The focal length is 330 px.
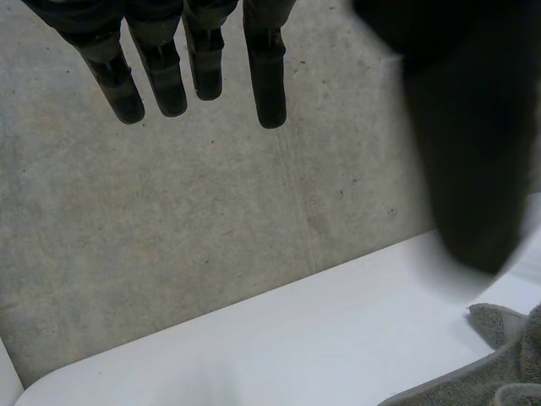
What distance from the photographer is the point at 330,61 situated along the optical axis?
66.5 centimetres

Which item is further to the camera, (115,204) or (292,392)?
(115,204)

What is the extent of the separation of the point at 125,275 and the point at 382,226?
540 mm

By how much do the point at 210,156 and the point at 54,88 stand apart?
0.896 ft

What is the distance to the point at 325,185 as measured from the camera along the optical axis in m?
0.693

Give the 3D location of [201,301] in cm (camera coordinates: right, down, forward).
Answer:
(-13.6, 18.7, 64.6)

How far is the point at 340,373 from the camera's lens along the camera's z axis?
431mm

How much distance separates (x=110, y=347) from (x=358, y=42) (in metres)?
0.767

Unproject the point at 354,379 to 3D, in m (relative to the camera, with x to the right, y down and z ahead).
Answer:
(0.105, 0.219, 0.415)

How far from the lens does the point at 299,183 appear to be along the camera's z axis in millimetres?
676

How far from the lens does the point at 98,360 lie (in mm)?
581

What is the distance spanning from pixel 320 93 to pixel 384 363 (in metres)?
0.495

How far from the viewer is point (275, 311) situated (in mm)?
602

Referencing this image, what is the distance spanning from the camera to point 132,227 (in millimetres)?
594

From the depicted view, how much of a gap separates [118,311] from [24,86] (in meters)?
0.408

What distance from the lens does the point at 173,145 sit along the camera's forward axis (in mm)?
598

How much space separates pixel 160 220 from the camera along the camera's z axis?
60.6cm

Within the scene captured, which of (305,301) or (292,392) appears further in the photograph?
(305,301)

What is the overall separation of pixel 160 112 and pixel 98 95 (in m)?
0.102

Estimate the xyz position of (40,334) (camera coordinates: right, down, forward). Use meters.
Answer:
(-0.400, 0.224, 0.571)
